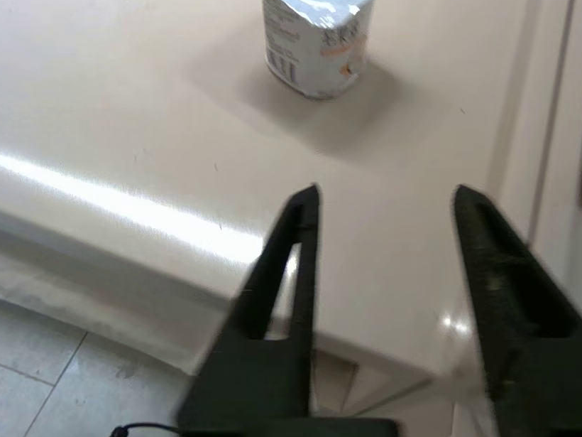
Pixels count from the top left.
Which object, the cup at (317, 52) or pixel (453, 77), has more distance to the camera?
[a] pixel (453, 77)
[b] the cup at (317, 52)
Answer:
a
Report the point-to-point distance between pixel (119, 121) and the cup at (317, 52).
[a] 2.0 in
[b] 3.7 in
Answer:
b
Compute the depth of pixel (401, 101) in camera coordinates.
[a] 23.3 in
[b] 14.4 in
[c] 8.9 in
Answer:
c
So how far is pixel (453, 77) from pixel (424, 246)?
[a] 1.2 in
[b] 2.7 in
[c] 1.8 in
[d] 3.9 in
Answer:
d
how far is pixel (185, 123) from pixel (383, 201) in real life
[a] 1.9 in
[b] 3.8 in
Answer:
b
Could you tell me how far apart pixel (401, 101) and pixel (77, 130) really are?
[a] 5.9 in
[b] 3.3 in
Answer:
a
